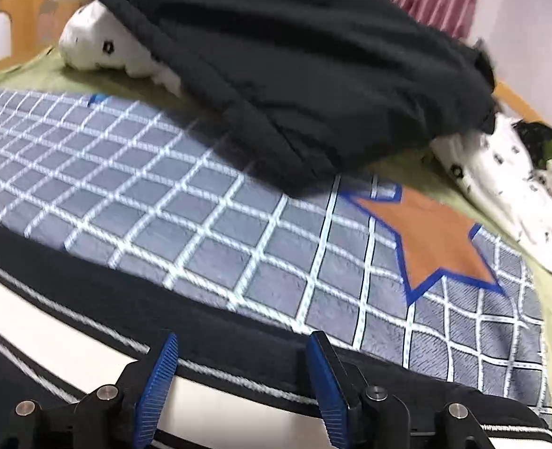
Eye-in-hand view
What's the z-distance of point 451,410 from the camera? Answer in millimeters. Roughly 62 mm
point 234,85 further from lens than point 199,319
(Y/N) Y
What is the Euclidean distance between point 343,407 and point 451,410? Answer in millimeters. Roughly 35 mm
